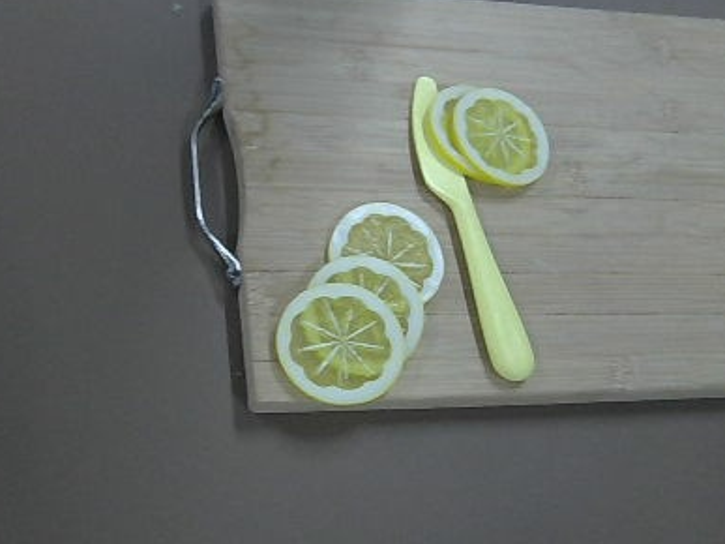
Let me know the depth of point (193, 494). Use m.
~0.371 metres

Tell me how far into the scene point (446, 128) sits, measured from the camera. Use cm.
~45.8 centimetres

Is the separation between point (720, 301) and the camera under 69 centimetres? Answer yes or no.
Yes

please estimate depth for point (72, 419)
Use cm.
~36.9 centimetres

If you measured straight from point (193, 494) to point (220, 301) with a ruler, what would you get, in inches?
~3.6 inches

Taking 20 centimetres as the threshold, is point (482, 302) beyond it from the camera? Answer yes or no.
Yes

